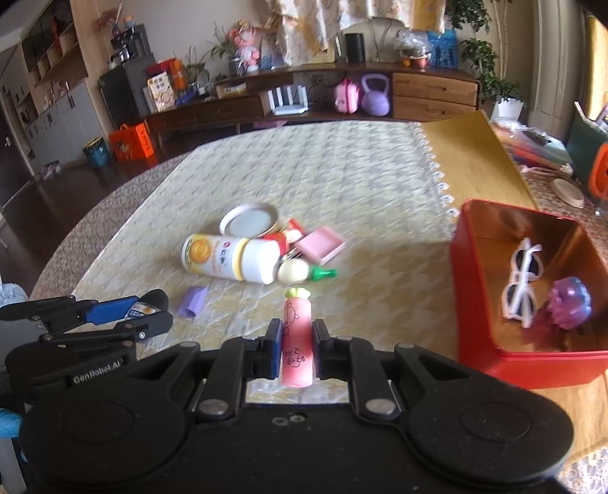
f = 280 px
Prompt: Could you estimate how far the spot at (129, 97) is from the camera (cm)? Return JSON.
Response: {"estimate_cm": 185.2}

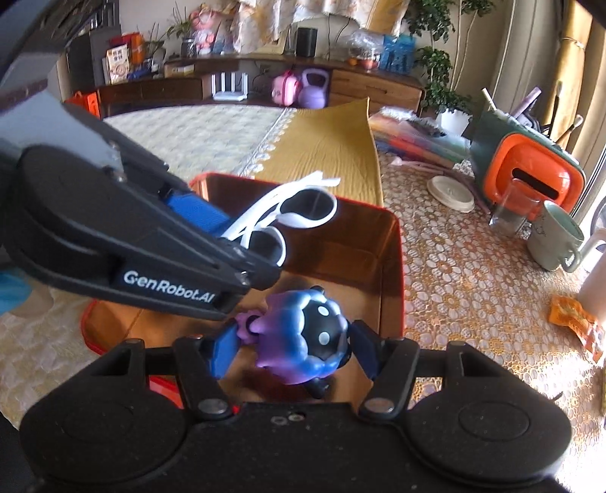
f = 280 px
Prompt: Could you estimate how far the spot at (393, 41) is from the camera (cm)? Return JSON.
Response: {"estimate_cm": 128.2}

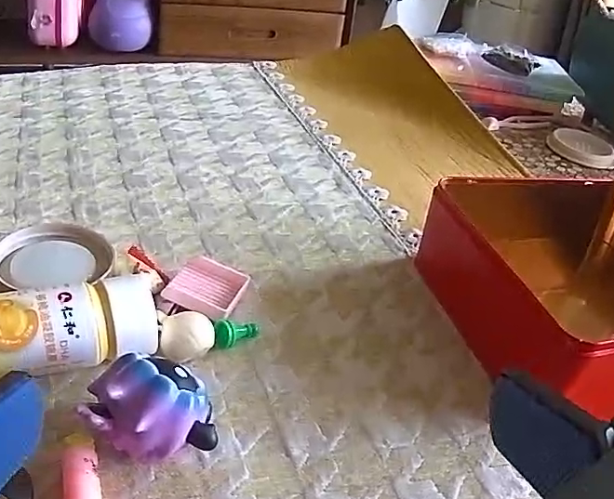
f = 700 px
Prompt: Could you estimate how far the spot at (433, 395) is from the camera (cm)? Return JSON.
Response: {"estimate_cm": 37.9}

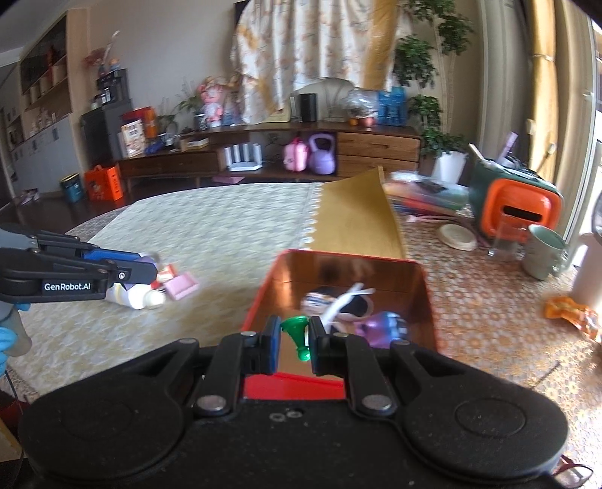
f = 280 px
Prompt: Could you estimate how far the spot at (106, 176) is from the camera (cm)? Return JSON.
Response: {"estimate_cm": 205.4}

